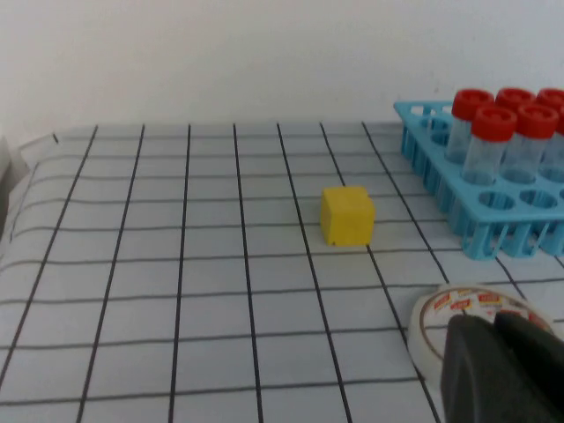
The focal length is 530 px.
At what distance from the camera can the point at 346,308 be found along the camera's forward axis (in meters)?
0.379

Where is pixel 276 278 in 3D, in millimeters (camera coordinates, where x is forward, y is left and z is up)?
(401, 6, -47)

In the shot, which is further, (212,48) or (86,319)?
(212,48)

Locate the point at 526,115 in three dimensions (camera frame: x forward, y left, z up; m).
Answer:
(0.395, -0.177, 0.073)

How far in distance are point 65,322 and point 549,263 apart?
1.198ft

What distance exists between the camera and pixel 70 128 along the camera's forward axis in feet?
1.959

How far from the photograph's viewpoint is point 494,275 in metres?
0.417

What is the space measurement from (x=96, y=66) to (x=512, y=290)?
459 millimetres

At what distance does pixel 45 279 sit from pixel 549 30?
560 mm

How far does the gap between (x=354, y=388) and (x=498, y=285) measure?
15.4 cm

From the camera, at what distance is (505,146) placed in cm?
40.7

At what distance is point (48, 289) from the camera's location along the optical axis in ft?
1.245

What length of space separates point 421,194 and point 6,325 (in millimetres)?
362

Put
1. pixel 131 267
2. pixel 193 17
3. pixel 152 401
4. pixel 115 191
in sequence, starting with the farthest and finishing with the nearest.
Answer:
pixel 193 17 → pixel 115 191 → pixel 131 267 → pixel 152 401

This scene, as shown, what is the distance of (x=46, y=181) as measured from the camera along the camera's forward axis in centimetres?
49.9

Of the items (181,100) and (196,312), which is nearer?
(196,312)

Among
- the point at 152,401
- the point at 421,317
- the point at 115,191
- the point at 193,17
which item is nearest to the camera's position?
the point at 152,401

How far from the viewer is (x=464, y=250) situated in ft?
1.425

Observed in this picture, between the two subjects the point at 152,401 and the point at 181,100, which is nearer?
the point at 152,401

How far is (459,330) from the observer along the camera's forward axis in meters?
0.105

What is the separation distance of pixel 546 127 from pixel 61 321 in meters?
0.364

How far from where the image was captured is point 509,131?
15.36 inches

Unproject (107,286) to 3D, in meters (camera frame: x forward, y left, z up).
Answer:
(0.385, 0.126, -0.051)
